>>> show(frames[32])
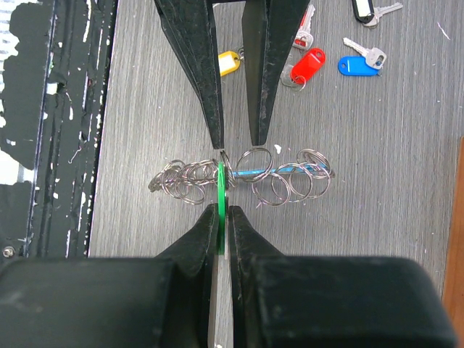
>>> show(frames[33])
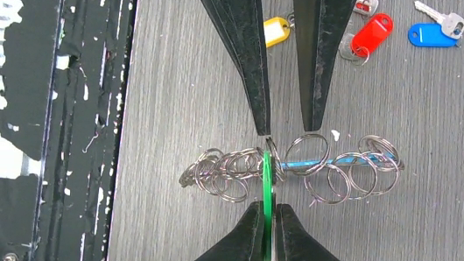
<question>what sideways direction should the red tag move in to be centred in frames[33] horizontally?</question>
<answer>left</answer>
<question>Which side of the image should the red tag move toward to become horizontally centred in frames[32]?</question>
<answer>left</answer>
